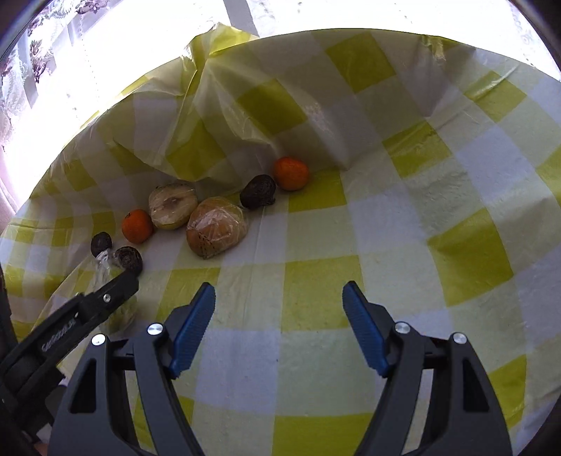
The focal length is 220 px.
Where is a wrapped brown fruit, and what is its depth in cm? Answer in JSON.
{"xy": [217, 226], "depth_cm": 18.2}
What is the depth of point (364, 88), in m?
0.170
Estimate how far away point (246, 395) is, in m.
0.103
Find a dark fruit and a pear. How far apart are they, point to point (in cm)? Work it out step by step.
Dark fruit: pixel (258, 191), depth: about 21.1 cm
Pear: pixel (173, 209), depth: about 22.6 cm
Offset across the image: about 10.2 cm
Depth offset = 22.6 - 21.1 = 1.5 cm
Total distance = sqrt(offset across the image^2 + depth offset^2) = sqrt(10.2^2 + 1.5^2) = 10.3 cm
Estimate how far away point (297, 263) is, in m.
0.165
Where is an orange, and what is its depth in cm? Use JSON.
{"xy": [291, 173], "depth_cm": 21.0}
